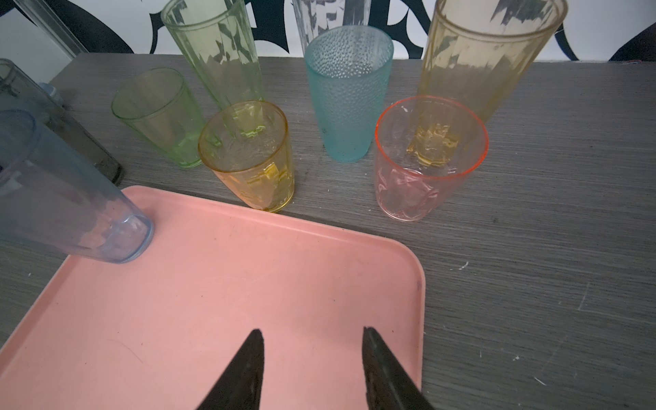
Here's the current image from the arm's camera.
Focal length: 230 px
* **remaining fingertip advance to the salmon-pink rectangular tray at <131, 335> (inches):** 3
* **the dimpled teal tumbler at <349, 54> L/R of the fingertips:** right
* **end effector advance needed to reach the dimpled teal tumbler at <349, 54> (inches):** 8
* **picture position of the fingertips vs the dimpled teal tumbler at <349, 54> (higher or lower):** lower
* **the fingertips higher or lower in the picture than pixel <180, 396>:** higher
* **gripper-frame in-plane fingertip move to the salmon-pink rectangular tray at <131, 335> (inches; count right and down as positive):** (-7, 5)
